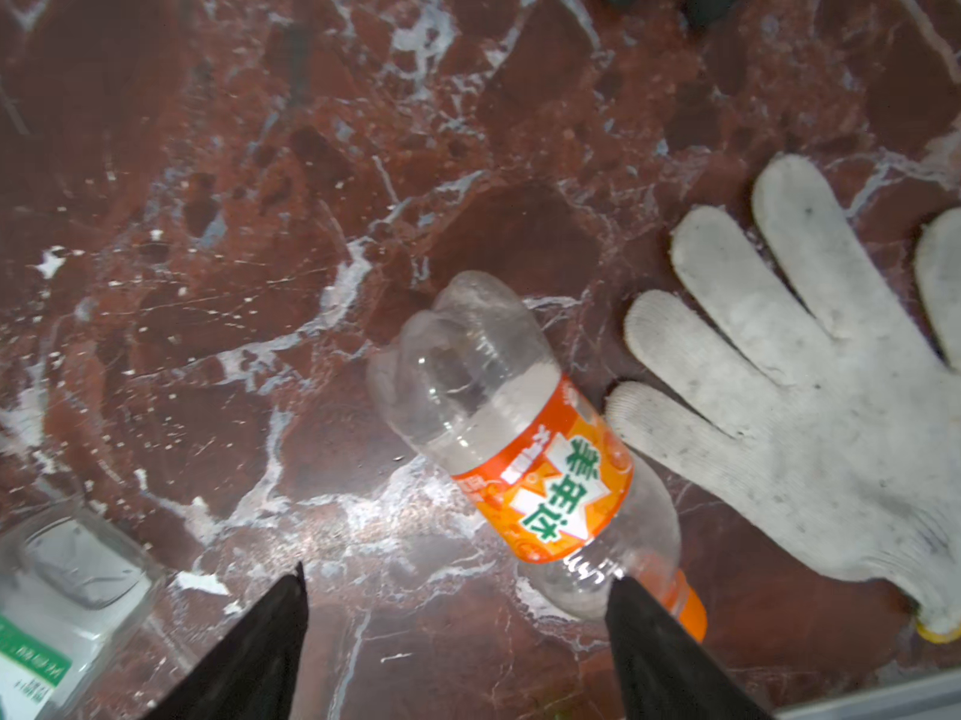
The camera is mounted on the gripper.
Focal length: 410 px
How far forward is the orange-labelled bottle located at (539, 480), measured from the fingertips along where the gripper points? 3.8 centimeters along the approach axis.
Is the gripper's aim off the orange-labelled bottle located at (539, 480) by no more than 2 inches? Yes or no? yes
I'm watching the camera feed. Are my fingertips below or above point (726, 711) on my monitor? In the frame, the fingertips are above point (726, 711).
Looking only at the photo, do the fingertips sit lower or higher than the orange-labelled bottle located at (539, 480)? The fingertips are lower in the photo.
